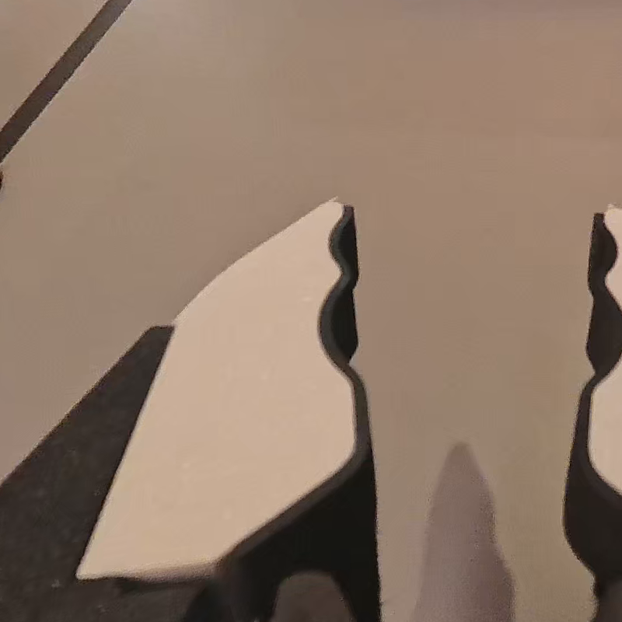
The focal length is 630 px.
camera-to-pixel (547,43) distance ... 27.3 centimetres.
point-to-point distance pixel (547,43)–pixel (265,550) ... 28.1 centimetres.
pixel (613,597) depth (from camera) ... 5.6 centimetres.
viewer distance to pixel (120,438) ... 8.4 centimetres.
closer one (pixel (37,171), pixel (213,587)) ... Pixel (213,587).
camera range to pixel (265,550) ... 6.9 centimetres.
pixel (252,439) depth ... 8.0 centimetres.
